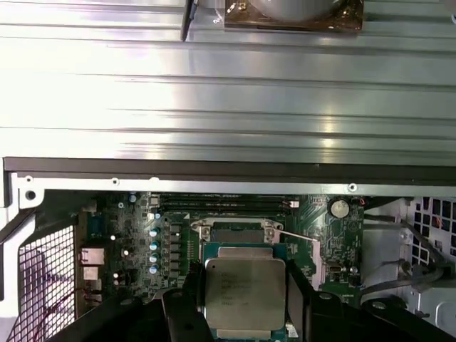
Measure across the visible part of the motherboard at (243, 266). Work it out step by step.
Physical span ~ 28.7 cm
Opposite edges: (103, 265), (360, 268)
Apparent span = sqrt((360 - 103)**2 + (268 - 265)**2) = 257 px
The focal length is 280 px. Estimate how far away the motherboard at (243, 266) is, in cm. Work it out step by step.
Depth = focal length * physical span / apparent span = 280 * 28.7 / 257 = 31.3 cm
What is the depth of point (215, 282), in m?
0.149
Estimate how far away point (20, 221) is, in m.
0.175
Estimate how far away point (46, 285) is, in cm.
22.8
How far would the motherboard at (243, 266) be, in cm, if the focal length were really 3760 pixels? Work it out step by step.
Depth = focal length * physical span / apparent span = 3760 * 28.7 / 257 = 419.9 cm
